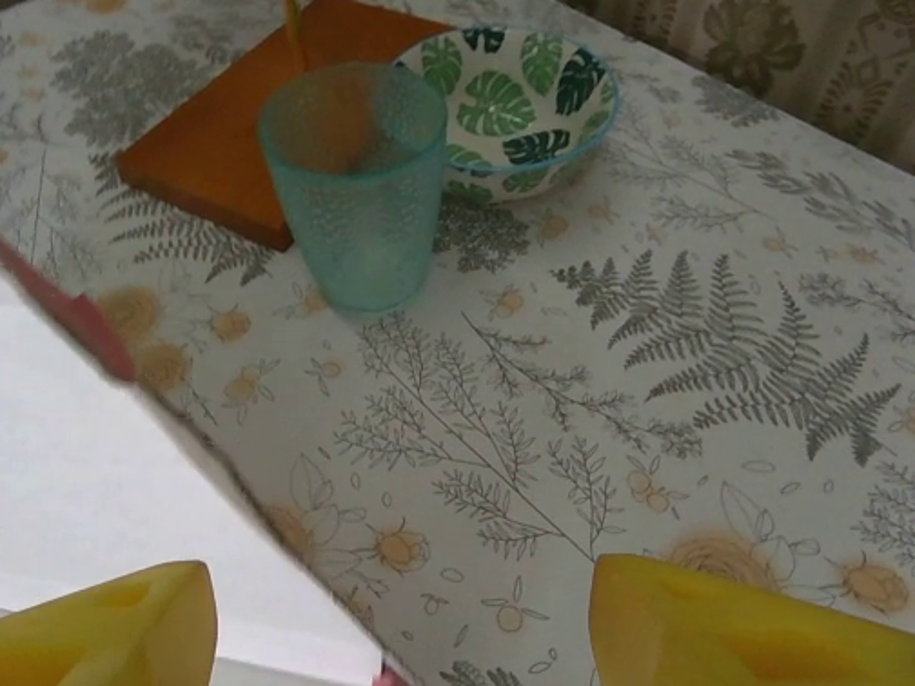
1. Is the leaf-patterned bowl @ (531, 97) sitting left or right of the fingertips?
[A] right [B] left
A
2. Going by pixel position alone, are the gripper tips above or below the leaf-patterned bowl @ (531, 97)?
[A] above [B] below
B
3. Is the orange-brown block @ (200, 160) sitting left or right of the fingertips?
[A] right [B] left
B
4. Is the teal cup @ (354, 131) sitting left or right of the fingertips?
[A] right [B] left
B
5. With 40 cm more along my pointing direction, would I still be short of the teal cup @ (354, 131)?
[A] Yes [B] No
B
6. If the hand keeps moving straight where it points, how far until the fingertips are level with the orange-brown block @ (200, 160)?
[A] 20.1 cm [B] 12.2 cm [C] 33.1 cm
C
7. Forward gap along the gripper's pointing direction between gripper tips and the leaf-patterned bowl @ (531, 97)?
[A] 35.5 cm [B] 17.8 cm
A
